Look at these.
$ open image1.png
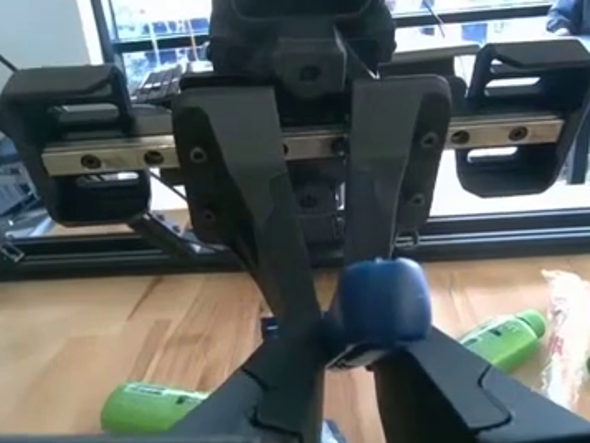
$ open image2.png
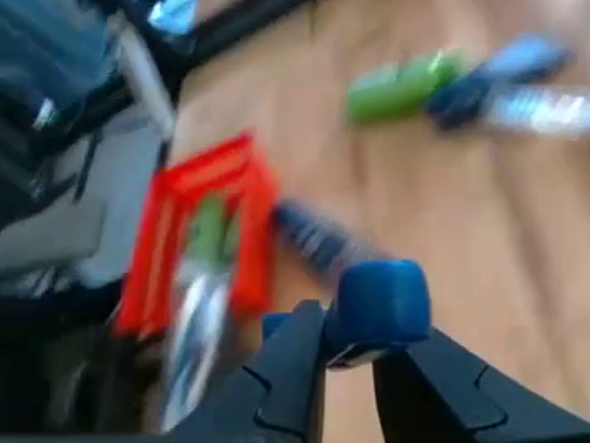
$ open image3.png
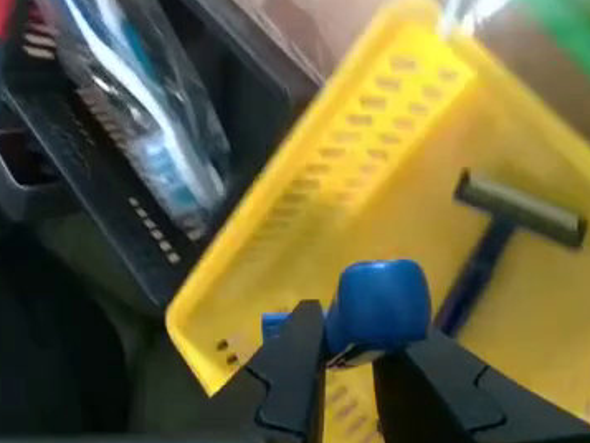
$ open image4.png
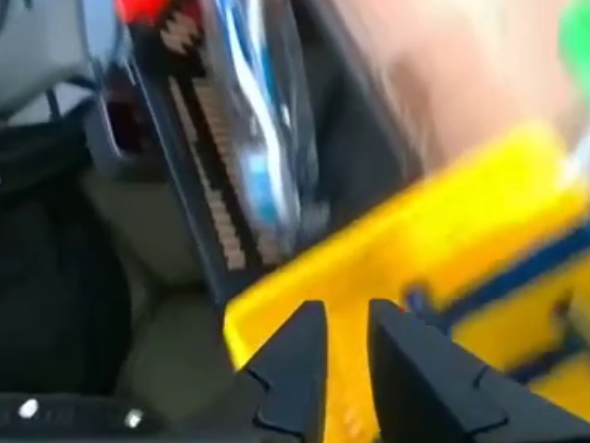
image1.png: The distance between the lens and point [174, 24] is 128.3 inches.
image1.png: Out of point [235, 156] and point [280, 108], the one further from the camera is point [280, 108].
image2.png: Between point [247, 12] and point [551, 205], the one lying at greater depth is point [247, 12].
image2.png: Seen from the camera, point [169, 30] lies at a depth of 26.1 inches.
